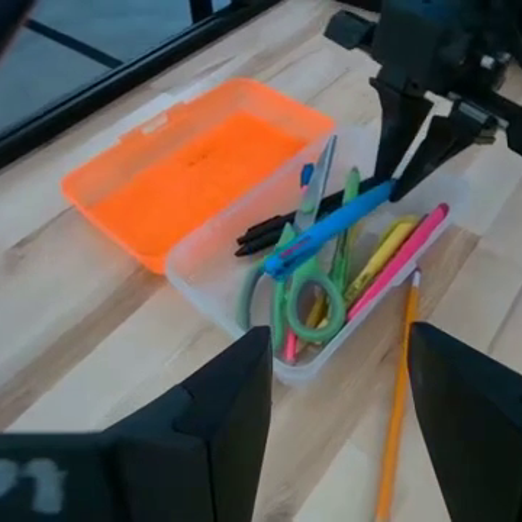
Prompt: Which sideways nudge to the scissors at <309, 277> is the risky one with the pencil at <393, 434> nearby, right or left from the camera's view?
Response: Right

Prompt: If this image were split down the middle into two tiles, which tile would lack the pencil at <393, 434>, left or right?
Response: Left

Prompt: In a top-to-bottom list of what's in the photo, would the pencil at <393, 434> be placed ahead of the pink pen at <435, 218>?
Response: No

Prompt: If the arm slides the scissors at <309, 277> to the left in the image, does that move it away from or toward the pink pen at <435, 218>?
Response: Away from

